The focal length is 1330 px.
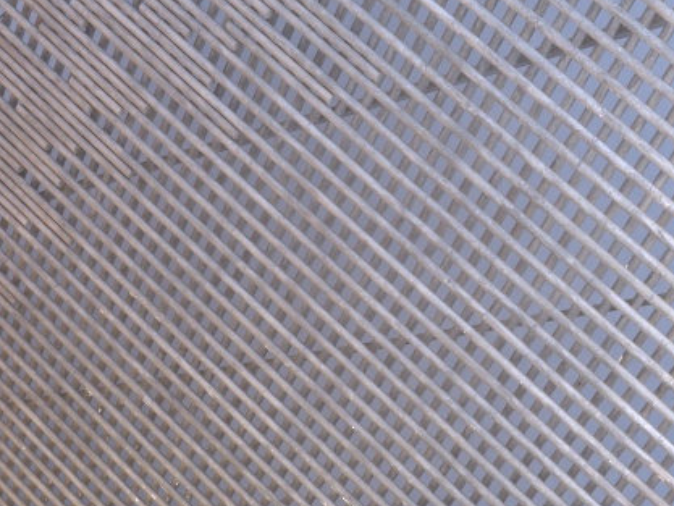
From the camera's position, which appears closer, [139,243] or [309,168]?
[309,168]

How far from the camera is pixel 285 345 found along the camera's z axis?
5.16 m

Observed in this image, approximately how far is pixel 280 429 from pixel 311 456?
16 cm

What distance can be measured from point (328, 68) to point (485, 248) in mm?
2103

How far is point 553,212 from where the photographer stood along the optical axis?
14.7ft

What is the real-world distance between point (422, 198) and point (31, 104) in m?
1.81

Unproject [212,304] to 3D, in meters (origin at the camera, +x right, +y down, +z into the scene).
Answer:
(-0.63, 0.27, 7.09)

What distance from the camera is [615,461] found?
4341 millimetres

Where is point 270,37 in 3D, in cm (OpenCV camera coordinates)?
(-22, -67, 508)

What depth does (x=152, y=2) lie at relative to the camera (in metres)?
5.37

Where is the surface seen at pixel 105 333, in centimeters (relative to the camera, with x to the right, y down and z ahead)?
(-92, 32, 559)

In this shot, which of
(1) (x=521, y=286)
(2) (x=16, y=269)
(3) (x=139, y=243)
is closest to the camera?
(1) (x=521, y=286)

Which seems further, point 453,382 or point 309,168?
point 309,168

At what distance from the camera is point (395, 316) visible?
4.89 m

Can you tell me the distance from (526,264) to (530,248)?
0.05 m

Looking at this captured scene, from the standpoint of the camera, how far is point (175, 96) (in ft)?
17.5

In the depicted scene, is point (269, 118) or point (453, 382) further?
point (269, 118)

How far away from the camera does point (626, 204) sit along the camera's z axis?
171 inches

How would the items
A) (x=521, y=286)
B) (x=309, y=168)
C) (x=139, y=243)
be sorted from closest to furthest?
1. (x=521, y=286)
2. (x=309, y=168)
3. (x=139, y=243)

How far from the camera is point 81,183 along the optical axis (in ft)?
18.9

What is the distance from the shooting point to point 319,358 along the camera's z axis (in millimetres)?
5029

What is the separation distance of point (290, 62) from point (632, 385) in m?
1.64

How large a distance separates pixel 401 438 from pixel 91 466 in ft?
5.29
